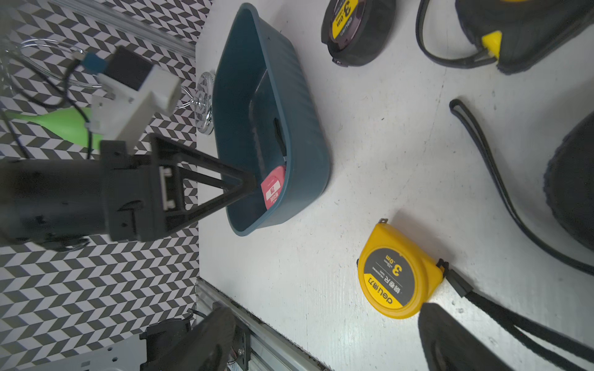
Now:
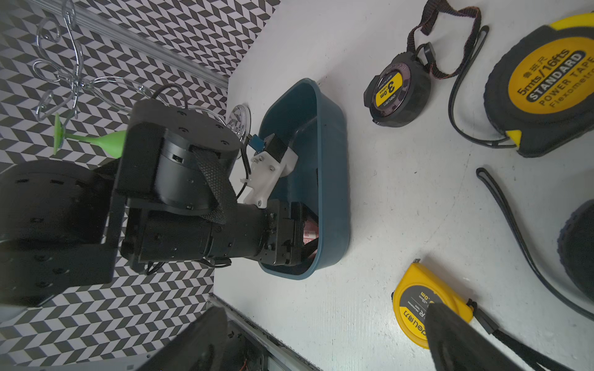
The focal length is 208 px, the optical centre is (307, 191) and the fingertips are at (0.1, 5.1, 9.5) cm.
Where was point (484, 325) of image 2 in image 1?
[456, 288]
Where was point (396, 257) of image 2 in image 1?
[365, 220]
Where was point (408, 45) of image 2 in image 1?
out of view
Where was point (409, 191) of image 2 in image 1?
[376, 142]
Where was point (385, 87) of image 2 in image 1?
[341, 11]
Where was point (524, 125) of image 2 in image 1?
[504, 26]
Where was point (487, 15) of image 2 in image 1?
out of view
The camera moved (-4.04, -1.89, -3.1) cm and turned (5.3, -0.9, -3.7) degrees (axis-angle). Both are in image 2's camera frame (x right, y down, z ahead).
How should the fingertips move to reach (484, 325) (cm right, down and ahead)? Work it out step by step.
Match in image 1: (456, 288)
Lens distortion: small
With the camera's turn undone = (456, 288) rotated by (-5.3, 0.9, 3.7) degrees = (461, 324)
Parallax in x = 461 - 484 = -23 px
Pixels from centre = 461 - 307 = 154 px
Depth = (focal length * move right - pixels from centre * move ahead) / parallax = (208 * (-4.04) - 154 * (-3.1)) / (-23) = (-840.32 - (-477.4)) / (-23) = -362.92 / (-23) = 15.8 cm
Right of the camera ≈ 13.5 cm
Down from the camera ≈ 9.6 cm
Offset = (right, down, depth) - fingertips = (13.5, 9.6, 15.8) - (0.1, 5.1, 9.5) = (13.4, 4.5, 6.3) cm
Between the fingers? no
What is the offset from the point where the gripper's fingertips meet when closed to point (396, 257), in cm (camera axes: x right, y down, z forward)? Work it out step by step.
Match in image 1: (365, 220)
Lens distortion: small
With the camera's turn undone = (365, 220) rotated by (-5.3, 0.9, 3.7) degrees = (367, 244)
Parallax in x = 367 - 396 = -29 px
Pixels from centre = 367 - 307 = 60 px
Depth = (focal length * move right - pixels from centre * move ahead) / parallax = (208 * (-4.04) - 60 * (-3.1)) / (-29) = (-840.32 - (-186)) / (-29) = -654.32 / (-29) = 22.6 cm
Right of the camera ≈ 9.7 cm
Down from the camera ≈ 6.6 cm
Offset = (right, down, depth) - fingertips = (9.7, 6.6, 22.6) - (0.1, 5.1, 9.5) = (9.6, 1.5, 13.1) cm
Between the fingers? no
